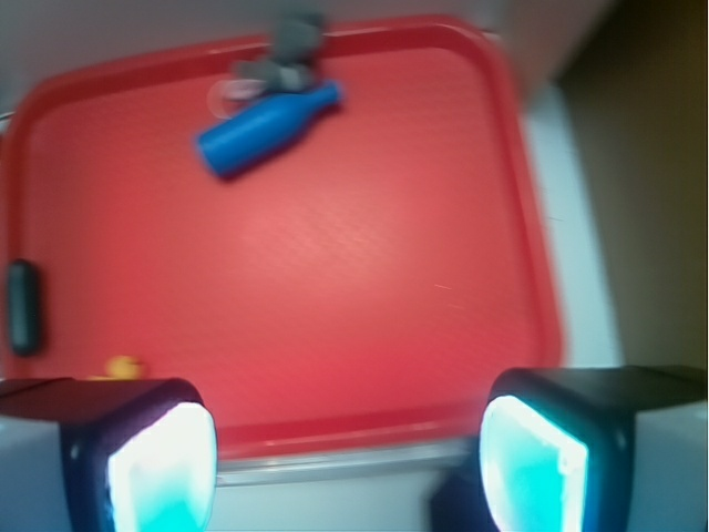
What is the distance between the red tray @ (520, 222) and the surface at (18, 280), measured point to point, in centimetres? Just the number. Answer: 39.3
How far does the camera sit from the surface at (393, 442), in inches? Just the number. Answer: 10.1
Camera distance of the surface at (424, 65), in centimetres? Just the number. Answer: 29.2
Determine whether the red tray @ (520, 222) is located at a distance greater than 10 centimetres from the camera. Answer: Yep.
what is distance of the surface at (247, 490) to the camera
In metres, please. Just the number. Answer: 0.257
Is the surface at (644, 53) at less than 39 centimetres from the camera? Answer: Yep.
